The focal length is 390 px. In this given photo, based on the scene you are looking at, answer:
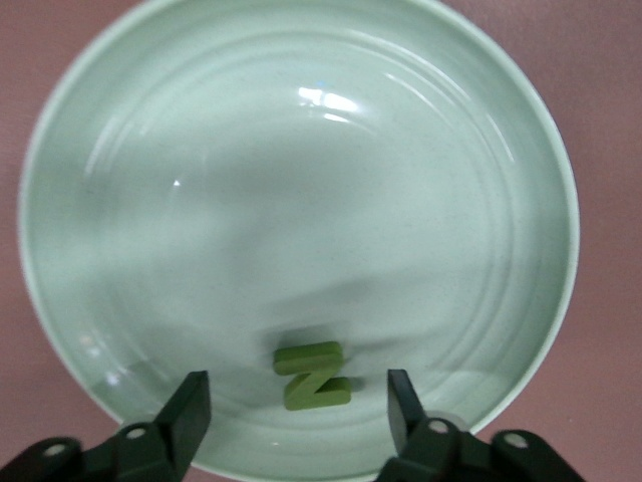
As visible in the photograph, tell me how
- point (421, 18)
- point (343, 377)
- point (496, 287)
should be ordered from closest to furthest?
point (421, 18) → point (496, 287) → point (343, 377)

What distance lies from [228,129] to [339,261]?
0.067 m

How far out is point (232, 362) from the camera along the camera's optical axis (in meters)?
0.175

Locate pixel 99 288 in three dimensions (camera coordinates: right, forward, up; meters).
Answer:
(-0.091, 0.157, -0.019)

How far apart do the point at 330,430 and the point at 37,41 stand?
7.74 inches

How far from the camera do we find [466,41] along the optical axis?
0.380 ft

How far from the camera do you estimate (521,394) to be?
18.5cm

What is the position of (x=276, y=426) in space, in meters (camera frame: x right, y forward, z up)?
(-0.022, 0.182, -0.087)

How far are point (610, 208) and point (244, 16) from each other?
0.512ft

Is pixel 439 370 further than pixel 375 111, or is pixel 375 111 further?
pixel 439 370

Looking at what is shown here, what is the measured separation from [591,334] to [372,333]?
100 millimetres

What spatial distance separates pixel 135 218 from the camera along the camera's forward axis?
0.154m

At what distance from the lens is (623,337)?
0.174 metres

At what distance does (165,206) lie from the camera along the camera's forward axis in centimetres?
15.3

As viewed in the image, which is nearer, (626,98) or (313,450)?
(626,98)

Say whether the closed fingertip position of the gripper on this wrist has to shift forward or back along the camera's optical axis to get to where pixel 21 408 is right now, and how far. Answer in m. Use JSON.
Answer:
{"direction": "forward", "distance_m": 0.028}

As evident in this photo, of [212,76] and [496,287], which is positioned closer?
[212,76]

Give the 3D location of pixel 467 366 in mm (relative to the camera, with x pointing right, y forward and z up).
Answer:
(62, 166, -53)

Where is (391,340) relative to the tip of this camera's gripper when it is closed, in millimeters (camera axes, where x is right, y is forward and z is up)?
(41, 7, 16)

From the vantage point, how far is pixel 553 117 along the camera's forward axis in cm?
14.5

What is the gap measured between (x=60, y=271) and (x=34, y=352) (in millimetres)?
65

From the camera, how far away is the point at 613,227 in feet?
0.517

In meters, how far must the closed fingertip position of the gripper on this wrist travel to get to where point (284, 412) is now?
0.028

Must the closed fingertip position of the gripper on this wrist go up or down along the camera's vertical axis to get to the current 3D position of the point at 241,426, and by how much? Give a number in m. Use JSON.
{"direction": "down", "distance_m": 0.026}

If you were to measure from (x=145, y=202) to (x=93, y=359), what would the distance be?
0.222 ft

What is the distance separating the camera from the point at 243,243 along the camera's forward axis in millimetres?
158

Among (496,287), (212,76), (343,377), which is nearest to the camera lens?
(212,76)
